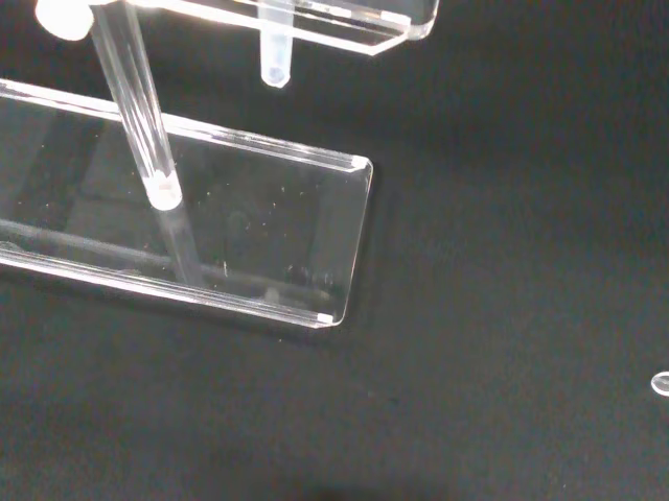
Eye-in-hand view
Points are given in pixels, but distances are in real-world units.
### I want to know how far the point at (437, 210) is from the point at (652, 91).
16.4 cm

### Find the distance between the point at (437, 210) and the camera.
33.9 cm

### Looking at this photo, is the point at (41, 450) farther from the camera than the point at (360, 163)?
nope

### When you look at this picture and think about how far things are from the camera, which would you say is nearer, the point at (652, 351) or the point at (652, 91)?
the point at (652, 351)

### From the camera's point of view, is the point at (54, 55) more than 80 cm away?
nope

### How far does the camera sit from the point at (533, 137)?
36.5 cm

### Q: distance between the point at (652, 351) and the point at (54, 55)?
35.1 cm

